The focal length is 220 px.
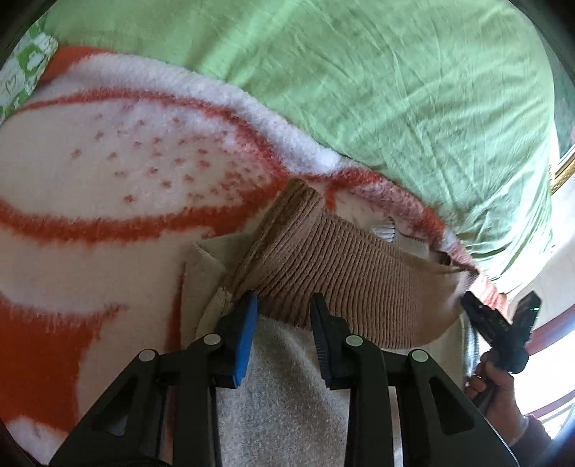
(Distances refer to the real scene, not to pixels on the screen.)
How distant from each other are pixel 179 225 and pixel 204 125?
73mm

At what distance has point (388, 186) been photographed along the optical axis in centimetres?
17.7

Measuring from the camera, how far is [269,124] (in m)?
0.14

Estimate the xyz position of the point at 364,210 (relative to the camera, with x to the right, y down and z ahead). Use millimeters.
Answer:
(72, -28, 186)

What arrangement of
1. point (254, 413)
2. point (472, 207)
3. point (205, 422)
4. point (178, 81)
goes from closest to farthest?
point (205, 422), point (254, 413), point (178, 81), point (472, 207)

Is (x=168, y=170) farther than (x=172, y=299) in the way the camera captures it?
Yes

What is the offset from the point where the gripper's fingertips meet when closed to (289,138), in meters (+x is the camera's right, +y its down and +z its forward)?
(0.005, -0.111, 0.019)

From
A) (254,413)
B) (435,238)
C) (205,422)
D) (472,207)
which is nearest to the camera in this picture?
(205,422)

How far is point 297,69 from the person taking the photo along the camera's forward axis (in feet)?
0.34

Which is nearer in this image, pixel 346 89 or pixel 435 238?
pixel 346 89

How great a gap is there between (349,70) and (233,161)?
0.330 feet

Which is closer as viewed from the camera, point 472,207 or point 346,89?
point 346,89

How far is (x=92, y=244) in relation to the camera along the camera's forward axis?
0.09 meters

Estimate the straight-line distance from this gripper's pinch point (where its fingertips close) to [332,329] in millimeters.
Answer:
50

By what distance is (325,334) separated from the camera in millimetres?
82

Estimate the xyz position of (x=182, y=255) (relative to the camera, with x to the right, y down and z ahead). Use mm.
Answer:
(-54, 7, 110)

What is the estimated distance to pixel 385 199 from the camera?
182 millimetres

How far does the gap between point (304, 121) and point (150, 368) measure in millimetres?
165

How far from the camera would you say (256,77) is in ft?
0.37

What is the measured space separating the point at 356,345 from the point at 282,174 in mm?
132

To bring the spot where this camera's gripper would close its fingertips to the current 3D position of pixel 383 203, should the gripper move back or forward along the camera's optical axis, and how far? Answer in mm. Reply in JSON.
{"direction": "forward", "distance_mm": 54}

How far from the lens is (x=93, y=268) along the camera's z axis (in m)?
0.08

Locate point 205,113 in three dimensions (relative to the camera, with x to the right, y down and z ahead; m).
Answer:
(-0.053, -0.088, 0.126)

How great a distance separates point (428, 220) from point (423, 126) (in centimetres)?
11.1

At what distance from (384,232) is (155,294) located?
0.611 feet

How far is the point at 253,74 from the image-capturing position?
11.0 centimetres

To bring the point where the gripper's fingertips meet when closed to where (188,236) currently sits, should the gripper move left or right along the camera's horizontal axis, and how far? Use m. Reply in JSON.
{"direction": "left", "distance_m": 0.052}
